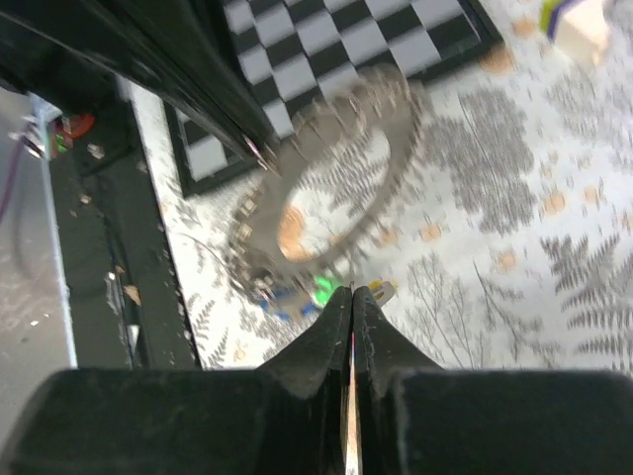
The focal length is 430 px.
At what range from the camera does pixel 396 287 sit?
33.9 centimetres

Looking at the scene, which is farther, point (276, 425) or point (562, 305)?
point (562, 305)

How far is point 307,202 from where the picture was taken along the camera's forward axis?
0.39 metres

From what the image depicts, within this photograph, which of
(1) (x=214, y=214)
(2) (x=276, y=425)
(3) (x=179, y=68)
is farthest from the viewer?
(1) (x=214, y=214)

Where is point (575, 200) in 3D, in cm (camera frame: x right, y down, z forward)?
(19.7, -2.8, 30.8)

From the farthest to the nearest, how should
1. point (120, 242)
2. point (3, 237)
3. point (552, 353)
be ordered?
point (3, 237), point (120, 242), point (552, 353)

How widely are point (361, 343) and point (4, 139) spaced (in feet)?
2.10

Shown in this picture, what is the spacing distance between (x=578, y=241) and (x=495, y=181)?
3.05 inches

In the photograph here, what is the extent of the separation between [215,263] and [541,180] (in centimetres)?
29.1

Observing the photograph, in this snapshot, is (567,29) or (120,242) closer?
(567,29)

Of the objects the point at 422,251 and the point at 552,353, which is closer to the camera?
the point at 552,353

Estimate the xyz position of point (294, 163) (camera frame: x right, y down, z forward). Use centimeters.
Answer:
(-0.9, -3.1, 18.2)

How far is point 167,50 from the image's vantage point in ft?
0.44

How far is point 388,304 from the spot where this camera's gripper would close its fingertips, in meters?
0.20

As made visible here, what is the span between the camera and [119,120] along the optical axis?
1.635 feet

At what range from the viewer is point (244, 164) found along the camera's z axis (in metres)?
0.40

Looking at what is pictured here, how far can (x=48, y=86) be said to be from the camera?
472 millimetres

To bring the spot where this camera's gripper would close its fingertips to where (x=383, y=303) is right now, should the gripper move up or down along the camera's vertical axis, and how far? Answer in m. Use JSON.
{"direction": "down", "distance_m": 0.032}

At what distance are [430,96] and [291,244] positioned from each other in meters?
0.18

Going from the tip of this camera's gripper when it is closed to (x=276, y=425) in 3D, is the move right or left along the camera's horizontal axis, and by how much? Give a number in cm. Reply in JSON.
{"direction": "left", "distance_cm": 1.6}

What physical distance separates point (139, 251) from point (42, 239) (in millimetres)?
135

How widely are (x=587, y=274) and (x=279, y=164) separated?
24.5cm

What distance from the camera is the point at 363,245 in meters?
0.36

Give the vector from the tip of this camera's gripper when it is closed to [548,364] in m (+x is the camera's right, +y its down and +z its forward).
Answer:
(0.150, 0.069, 0.136)

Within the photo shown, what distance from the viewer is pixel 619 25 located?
1.091 feet

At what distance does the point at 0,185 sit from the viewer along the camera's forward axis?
0.55m

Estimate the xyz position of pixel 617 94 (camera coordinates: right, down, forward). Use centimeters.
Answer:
(23.9, -11.4, 31.8)
